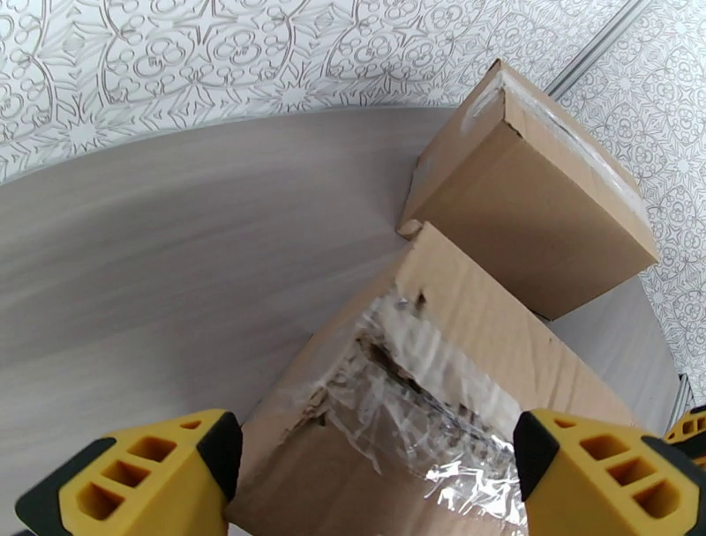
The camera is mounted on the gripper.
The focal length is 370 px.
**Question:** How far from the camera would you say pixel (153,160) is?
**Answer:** Depth: 28.2 centimeters.

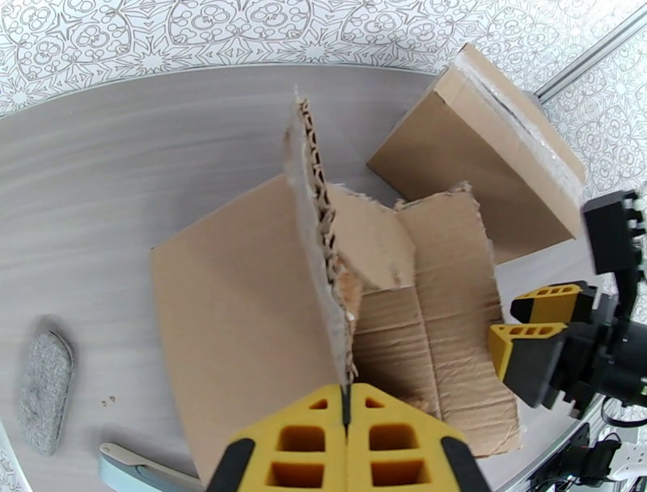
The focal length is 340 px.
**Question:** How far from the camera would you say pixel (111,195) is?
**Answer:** Depth: 31.2 centimeters.

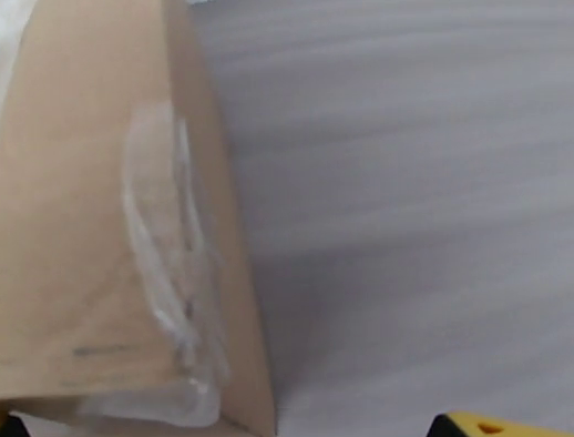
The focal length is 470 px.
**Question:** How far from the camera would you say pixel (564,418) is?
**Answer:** Depth: 19.1 centimeters.

